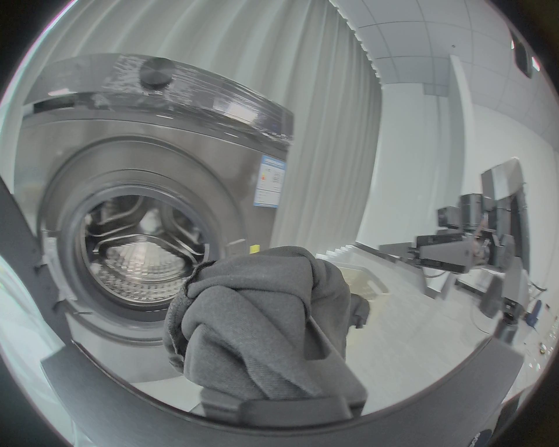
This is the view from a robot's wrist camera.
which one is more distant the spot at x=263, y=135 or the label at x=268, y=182 the label at x=268, y=182
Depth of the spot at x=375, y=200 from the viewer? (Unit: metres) 2.14 metres
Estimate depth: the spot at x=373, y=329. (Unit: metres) 0.69 metres
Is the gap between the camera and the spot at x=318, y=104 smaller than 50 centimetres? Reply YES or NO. NO
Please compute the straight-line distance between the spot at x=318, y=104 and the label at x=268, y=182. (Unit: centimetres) 100 centimetres
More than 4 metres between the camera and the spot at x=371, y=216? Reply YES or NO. NO
